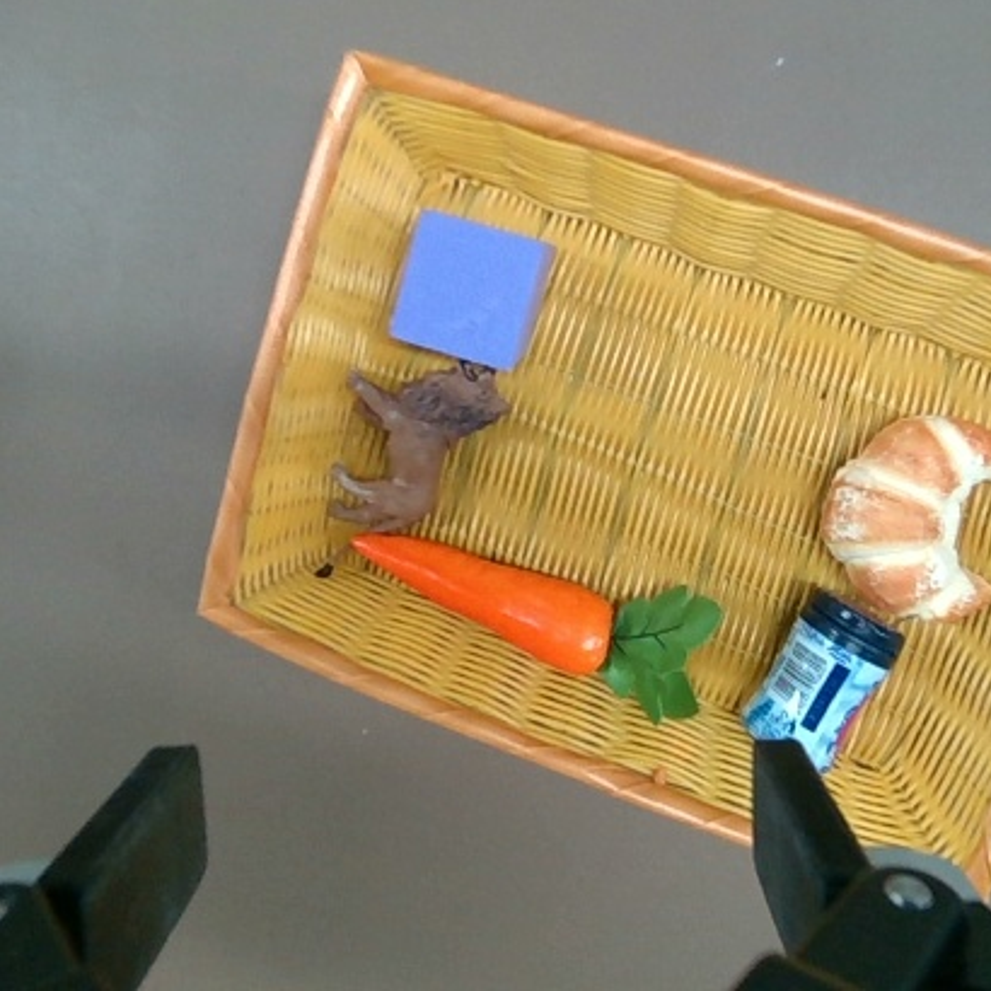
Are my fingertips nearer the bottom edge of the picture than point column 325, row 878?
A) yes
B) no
B)
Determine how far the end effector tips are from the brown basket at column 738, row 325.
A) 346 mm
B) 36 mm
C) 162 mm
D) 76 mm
A)
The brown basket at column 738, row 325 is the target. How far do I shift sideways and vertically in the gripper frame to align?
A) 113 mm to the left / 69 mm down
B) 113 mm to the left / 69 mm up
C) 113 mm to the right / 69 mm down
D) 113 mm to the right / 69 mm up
D)
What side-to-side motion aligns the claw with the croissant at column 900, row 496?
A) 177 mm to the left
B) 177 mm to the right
B)
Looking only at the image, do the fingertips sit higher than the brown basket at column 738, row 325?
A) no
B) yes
A)
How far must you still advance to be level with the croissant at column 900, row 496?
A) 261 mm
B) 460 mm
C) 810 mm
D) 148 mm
A)
